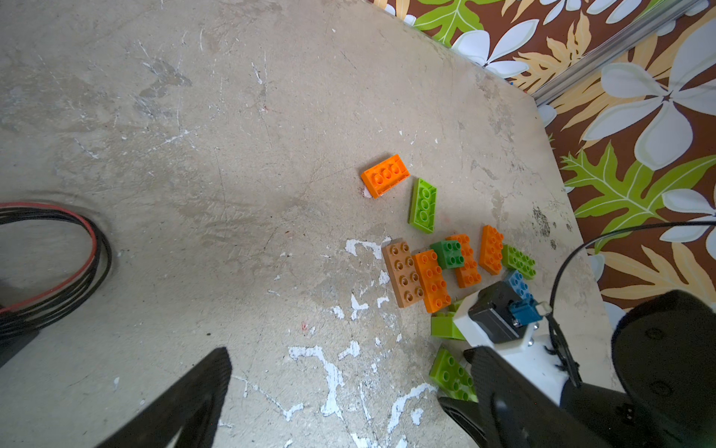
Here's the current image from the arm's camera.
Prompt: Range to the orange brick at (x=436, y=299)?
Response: 11.2 inches

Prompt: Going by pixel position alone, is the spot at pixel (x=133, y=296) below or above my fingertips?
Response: Above

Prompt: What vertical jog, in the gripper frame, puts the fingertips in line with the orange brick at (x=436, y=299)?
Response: 4.6 inches down

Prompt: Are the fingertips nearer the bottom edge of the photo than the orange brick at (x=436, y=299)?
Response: Yes

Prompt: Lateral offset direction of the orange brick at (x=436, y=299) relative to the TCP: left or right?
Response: Right

